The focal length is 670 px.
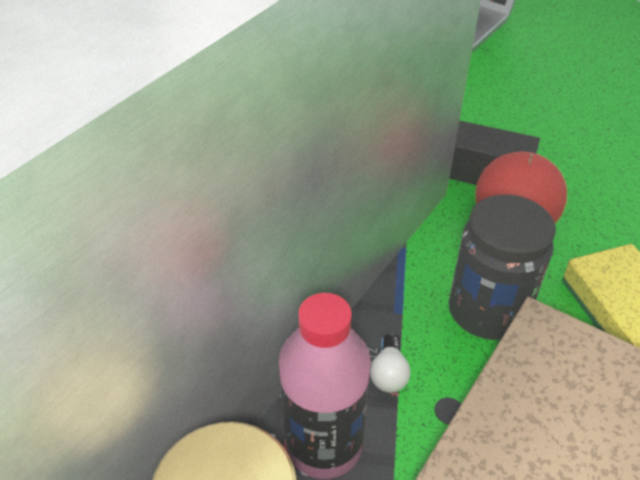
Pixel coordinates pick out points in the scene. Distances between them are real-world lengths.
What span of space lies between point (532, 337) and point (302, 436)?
0.172m

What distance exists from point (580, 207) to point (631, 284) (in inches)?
5.07

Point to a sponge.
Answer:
(609, 290)

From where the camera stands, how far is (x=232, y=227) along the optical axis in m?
0.359

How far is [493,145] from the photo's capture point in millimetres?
670

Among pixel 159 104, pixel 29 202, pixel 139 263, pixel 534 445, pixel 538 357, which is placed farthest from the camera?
pixel 538 357

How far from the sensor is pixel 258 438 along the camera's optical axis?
1.224ft

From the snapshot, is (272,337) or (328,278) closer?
(272,337)

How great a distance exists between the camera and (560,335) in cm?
46.8

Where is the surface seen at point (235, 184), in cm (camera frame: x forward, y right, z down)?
(34.4, -4.3, -2.8)

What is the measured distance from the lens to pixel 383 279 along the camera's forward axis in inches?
23.76

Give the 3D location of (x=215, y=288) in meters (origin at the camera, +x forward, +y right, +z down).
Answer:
(0.370, -0.058, 0.027)

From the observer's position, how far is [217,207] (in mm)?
339

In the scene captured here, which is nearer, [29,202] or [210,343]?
[29,202]

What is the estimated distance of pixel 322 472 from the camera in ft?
1.531

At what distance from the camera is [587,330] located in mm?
470

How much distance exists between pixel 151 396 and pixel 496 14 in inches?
30.18

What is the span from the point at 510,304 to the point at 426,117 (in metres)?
0.162

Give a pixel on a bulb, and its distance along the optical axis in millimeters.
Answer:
(390, 366), 503 millimeters
